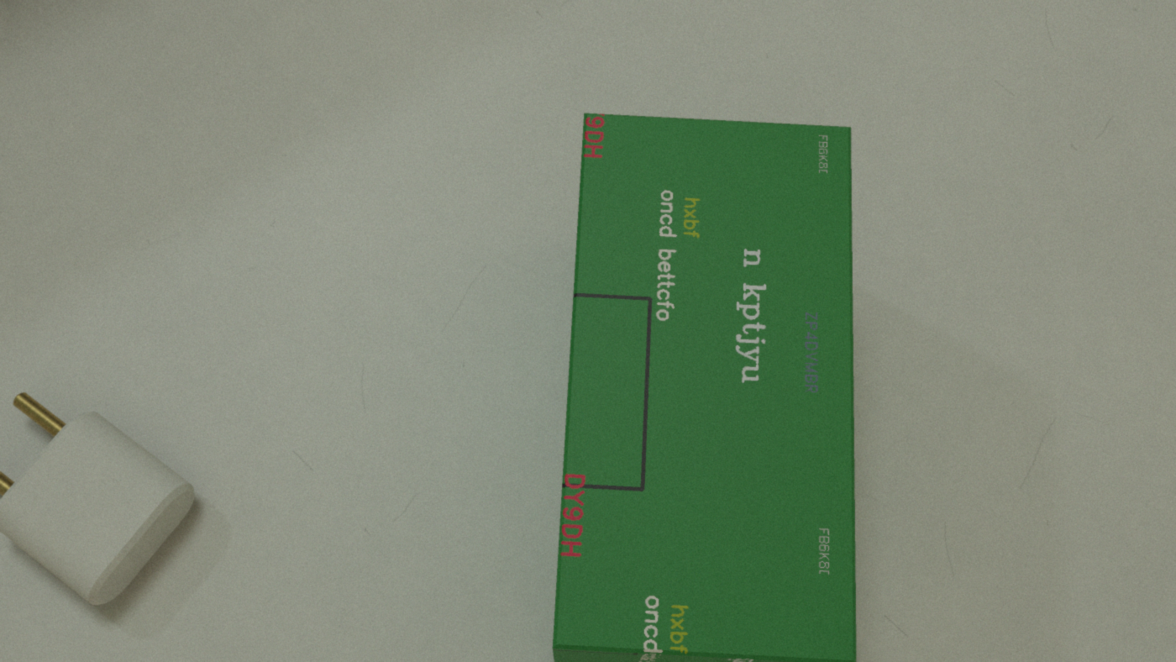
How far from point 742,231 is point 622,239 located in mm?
26

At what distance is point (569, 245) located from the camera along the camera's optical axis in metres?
0.38

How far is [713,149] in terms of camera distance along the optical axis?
303mm

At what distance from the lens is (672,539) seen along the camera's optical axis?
10.84 inches

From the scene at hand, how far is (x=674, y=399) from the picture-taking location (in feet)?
0.93

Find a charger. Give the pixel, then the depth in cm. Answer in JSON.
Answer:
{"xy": [91, 503], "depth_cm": 33.6}

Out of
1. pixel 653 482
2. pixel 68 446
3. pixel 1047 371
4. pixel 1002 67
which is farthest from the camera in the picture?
pixel 1002 67

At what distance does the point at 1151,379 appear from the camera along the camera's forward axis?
1.208 ft

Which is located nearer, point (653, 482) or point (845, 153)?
point (653, 482)

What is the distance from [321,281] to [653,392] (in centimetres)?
12.7

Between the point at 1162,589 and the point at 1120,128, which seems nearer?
the point at 1162,589

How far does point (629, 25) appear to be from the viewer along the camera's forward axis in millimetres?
401

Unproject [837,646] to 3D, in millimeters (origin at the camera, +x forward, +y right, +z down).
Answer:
(269, 49, 62)

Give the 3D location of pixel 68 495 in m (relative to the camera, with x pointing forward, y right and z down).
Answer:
(0.336, -0.128, 0.041)

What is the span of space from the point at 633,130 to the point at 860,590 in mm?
134

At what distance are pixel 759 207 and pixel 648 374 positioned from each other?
0.150 ft

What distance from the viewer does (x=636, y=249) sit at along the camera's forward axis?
295 mm

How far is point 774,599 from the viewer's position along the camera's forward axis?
0.27 m
